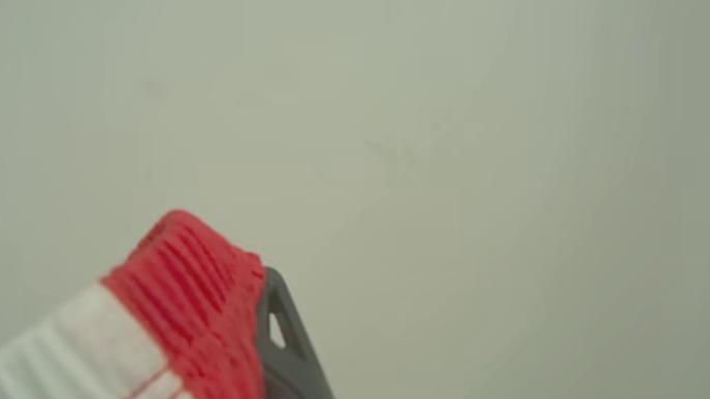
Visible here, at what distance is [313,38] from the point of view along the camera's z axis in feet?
1.86

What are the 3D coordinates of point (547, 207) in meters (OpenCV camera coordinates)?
(0.226, 0.013, 0.647)

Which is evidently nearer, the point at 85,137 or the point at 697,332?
the point at 85,137

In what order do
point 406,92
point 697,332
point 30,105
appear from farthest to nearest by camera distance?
point 697,332, point 406,92, point 30,105

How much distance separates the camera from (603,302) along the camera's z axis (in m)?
0.68

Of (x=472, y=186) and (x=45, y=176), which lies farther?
(x=472, y=186)

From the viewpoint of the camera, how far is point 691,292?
0.71 meters

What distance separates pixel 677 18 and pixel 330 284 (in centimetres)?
41.9

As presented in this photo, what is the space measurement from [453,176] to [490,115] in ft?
0.26

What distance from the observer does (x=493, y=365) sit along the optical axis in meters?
0.65

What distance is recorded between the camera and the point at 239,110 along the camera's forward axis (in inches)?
21.74

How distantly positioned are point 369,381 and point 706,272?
45.8 cm

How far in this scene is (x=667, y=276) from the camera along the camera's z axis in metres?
0.69

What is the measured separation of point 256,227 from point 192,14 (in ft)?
0.77

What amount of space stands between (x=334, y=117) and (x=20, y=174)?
1.141ft

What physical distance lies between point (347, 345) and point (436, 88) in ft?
1.02

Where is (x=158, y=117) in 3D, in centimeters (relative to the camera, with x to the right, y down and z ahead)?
(-21.0, -9.0, 52.9)

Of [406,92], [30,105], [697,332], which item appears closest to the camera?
[30,105]

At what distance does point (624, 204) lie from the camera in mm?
669

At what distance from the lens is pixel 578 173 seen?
65.2cm

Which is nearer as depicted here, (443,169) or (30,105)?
(30,105)

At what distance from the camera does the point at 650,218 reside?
679mm

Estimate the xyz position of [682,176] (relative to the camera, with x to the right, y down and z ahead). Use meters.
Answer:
(0.394, -0.024, 0.683)
